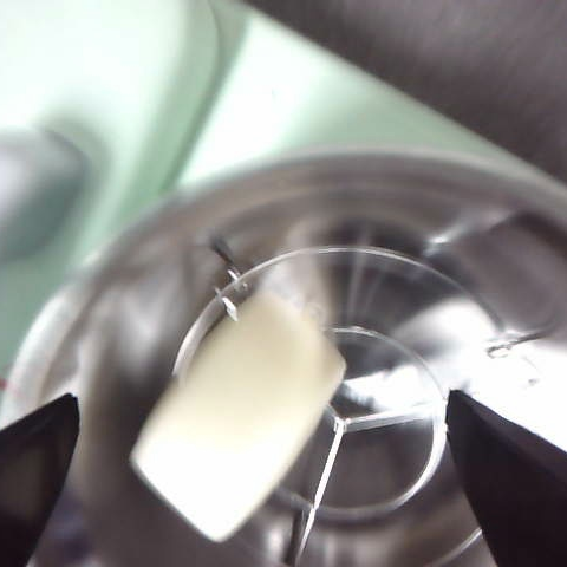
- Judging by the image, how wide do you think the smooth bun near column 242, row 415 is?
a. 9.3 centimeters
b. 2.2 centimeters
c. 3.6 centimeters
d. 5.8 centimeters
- c. 3.6 centimeters
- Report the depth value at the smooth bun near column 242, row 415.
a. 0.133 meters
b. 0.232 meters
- a. 0.133 meters
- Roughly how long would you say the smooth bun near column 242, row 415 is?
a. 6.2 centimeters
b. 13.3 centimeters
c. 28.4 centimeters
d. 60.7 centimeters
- a. 6.2 centimeters
